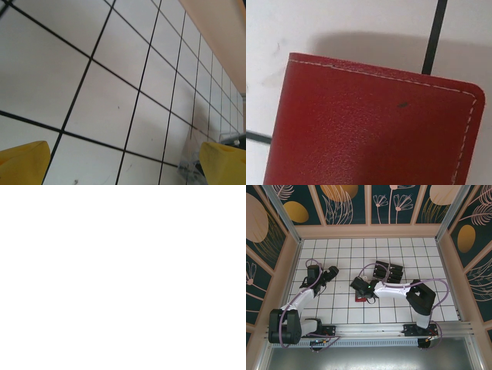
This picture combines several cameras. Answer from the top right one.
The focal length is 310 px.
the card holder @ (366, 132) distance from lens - 10 cm.
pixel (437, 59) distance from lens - 14 cm.
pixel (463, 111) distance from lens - 9 cm.
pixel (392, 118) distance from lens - 10 cm.
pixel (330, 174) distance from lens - 10 cm.
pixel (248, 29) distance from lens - 14 cm.
